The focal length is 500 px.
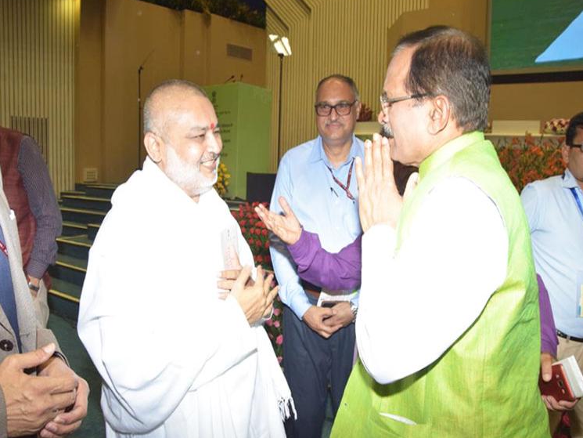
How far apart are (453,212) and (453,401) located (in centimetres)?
42

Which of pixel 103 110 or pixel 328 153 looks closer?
pixel 328 153

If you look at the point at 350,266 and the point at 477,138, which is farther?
the point at 350,266

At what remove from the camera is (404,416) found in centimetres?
117

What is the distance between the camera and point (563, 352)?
8.19ft

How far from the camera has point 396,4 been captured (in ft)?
33.4

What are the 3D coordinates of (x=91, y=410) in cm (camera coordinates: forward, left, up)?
(340, 136, -130)

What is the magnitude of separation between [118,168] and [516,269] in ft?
37.5

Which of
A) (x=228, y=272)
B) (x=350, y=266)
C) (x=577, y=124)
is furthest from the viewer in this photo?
(x=577, y=124)

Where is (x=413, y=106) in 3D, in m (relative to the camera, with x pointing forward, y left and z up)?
(1.24, -0.30, 0.28)

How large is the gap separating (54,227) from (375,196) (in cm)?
217

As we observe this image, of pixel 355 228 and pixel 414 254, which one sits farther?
pixel 355 228

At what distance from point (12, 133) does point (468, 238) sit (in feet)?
8.40

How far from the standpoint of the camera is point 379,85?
1023 cm

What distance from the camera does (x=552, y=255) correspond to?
2523 mm

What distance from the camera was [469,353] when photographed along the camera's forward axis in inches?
42.7

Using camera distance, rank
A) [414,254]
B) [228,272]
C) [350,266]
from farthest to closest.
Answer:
[350,266], [228,272], [414,254]

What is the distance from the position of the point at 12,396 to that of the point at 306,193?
5.37ft

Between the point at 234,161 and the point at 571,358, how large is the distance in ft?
25.0

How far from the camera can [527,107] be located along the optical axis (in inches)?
357

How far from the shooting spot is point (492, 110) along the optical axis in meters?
9.32

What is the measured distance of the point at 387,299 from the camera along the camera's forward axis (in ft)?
3.44

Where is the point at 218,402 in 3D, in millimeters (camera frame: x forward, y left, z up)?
(1484, 216, -545)
